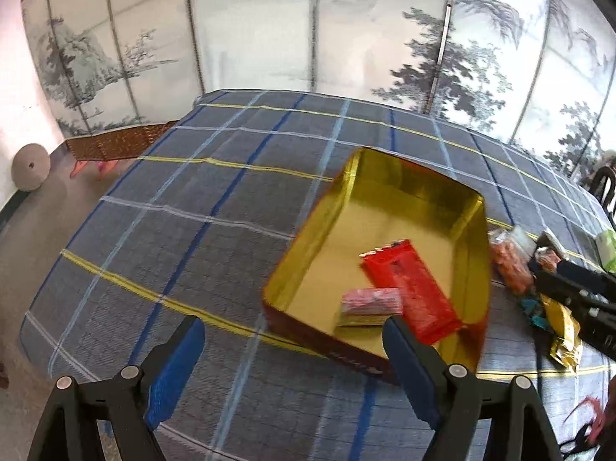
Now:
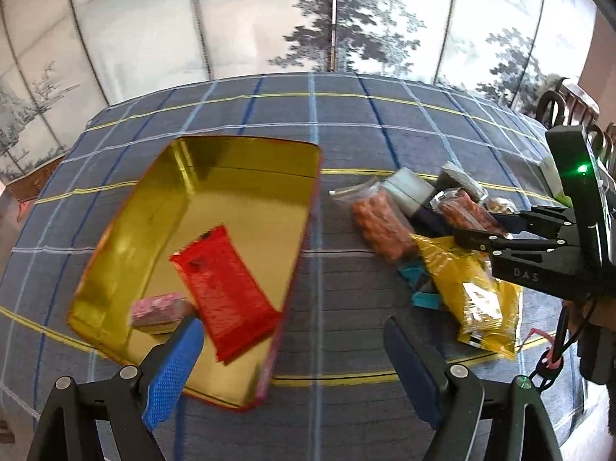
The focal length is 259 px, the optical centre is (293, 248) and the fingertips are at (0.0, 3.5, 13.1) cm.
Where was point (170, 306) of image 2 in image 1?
[392, 299]
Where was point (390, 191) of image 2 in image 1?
[513, 241]
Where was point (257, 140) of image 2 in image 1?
[435, 174]
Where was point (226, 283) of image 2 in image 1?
[422, 288]
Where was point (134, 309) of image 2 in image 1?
[349, 297]
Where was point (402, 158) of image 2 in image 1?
[513, 215]
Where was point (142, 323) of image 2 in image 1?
[360, 311]
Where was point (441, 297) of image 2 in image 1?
[548, 320]
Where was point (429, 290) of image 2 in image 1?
[541, 315]
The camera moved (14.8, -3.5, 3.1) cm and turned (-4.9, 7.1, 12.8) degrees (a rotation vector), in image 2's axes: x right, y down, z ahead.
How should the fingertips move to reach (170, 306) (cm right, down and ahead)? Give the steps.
Same point in image 1: (392, 299)
Lens distortion: too large to triangulate
Depth by eye ~ 17.0 cm
Right of the camera ~ -9.0 cm
Down from the camera ~ 4.2 cm
Offset = (right, down, depth) - fingertips = (-9.0, 4.2, 17.0) - (0.0, 3.5, 13.1) = (-9.0, 0.7, 3.9) cm
Would the fingertips close on that exact spot? no
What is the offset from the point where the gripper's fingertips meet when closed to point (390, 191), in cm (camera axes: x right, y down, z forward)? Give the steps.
Same point in image 1: (513, 241)
Lens distortion: too large to triangulate
Depth by eye ~ 24.9 cm
Right of the camera ~ 9.9 cm
Down from the camera ~ -5.9 cm
Offset = (right, down, depth) - fingertips = (9.9, -5.9, 24.9) - (0.0, 3.5, 13.1) = (9.9, -9.4, 11.8) cm
Would the fingertips close on that exact spot? no
